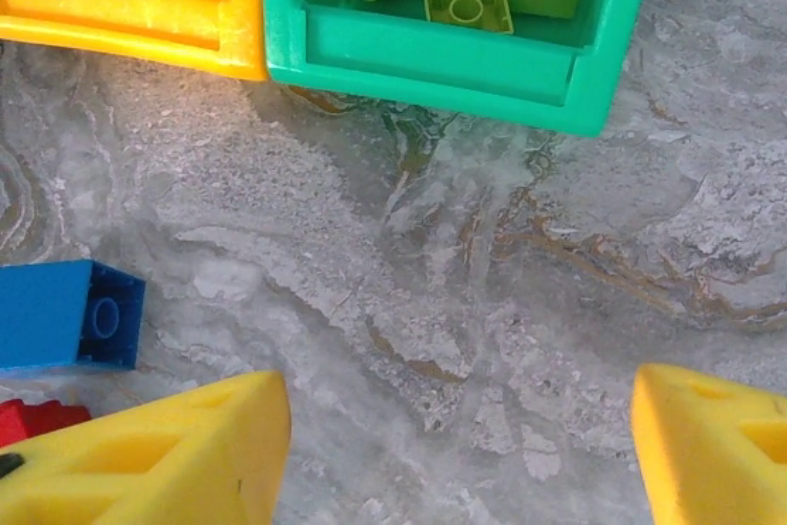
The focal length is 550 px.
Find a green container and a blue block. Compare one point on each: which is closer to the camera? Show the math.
Green container: at (439, 58), depth ≈ 18.7 cm
Blue block: at (64, 313), depth ≈ 16.6 cm
Compare the depths: 16.6 < 18.7
Closer: blue block
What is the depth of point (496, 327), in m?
0.192
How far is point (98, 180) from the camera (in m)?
0.218
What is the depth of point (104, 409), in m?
0.185
